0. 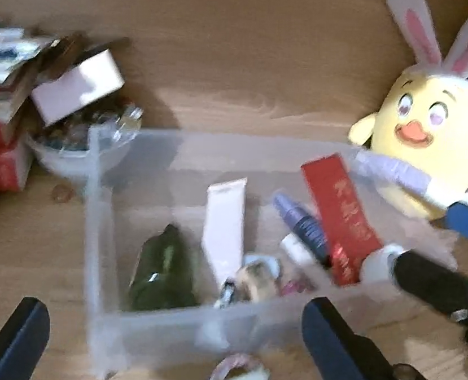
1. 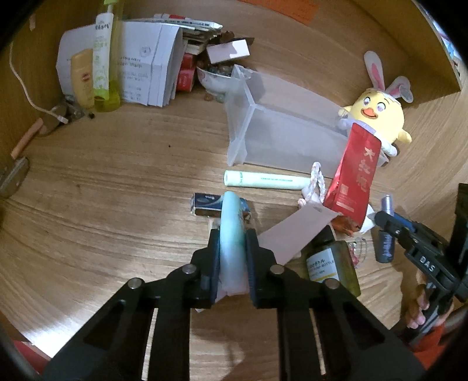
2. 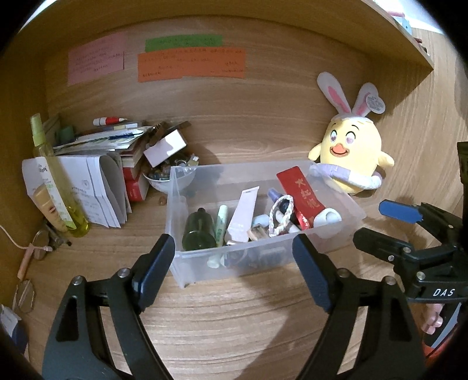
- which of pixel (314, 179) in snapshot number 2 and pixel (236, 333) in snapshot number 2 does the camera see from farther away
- Pixel (314, 179) in snapshot number 2.
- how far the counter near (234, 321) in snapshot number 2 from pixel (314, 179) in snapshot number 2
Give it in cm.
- 27.6 cm.
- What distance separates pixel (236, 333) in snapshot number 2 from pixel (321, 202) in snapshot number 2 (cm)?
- 25.8 cm.
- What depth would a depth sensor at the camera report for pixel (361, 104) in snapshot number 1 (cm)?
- 32.5 cm.
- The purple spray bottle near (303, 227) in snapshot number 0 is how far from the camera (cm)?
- 29.4 cm.
